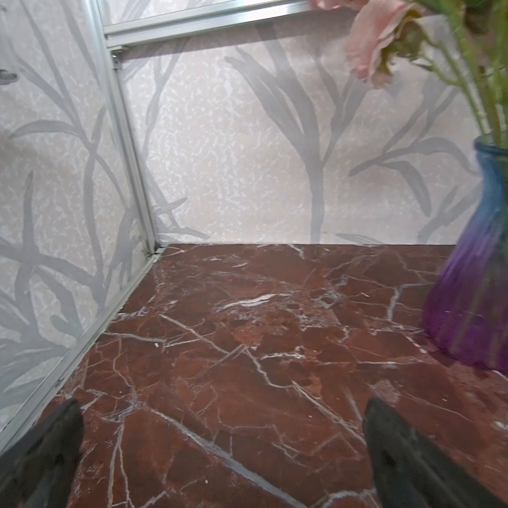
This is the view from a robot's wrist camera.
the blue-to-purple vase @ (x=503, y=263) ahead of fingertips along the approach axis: 17.7 cm
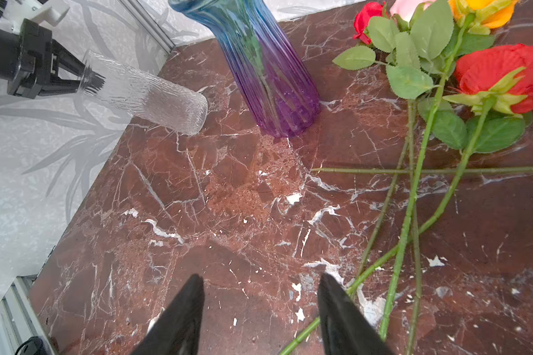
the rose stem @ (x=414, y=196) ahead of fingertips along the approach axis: 11.3 cm
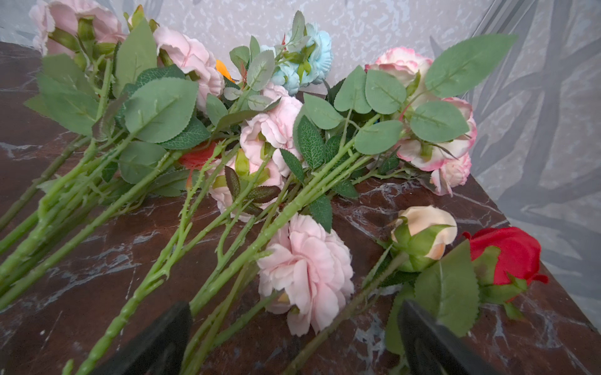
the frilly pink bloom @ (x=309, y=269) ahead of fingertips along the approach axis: 3.5 cm
